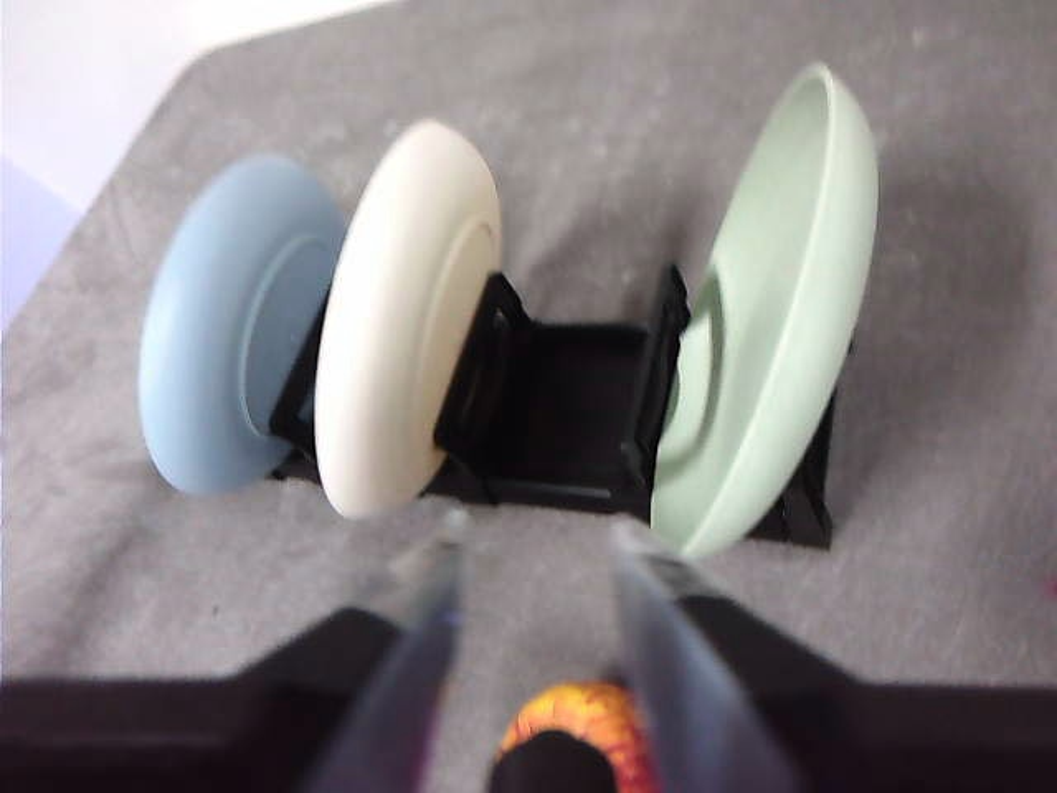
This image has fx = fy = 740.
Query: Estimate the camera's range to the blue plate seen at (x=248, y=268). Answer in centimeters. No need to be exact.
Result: 37
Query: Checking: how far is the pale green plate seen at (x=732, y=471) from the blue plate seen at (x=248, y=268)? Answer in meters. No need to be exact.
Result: 0.27
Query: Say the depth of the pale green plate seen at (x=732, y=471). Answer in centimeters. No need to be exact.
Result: 22
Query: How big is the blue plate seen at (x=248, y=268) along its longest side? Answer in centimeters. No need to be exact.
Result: 18
